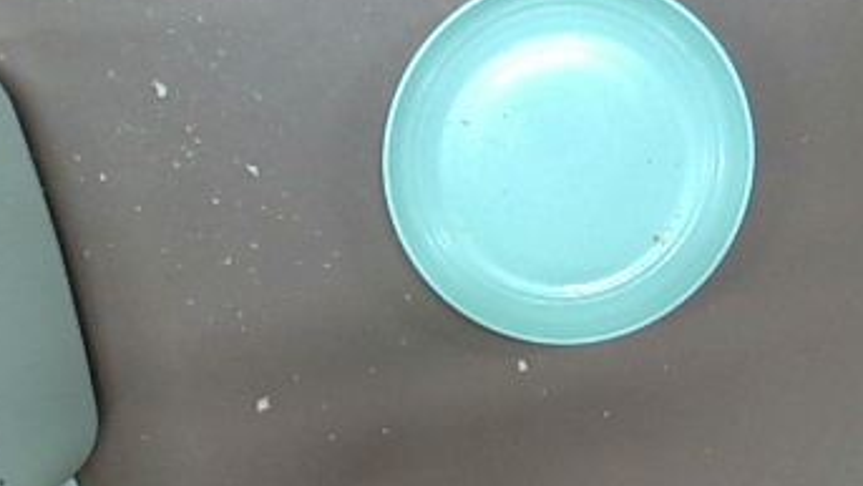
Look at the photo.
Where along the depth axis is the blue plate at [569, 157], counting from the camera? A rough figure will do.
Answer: 54 centimetres
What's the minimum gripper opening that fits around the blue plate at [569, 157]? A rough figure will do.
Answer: 20 centimetres
